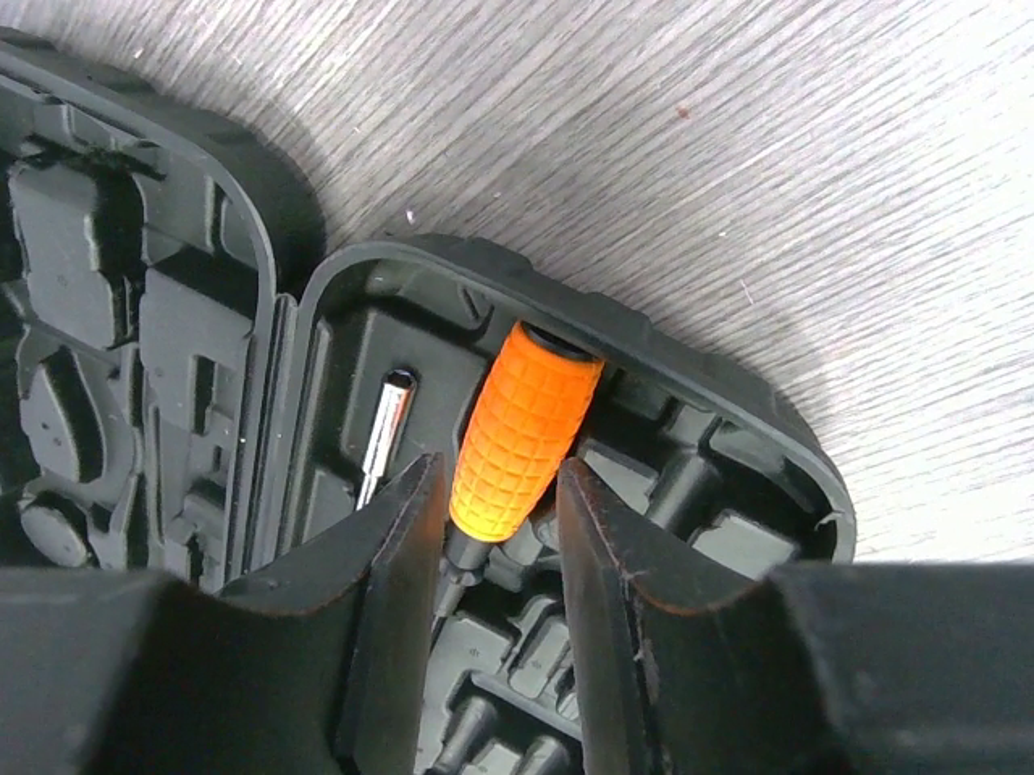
If I'm looking through this camera, how far away is the orange-handled driver?
(a) 15cm
(b) 10cm
(c) 24cm
-> a
teleop here, will the orange-handled driver fit between the pads at 1.4cm open?
(a) Yes
(b) No
-> b
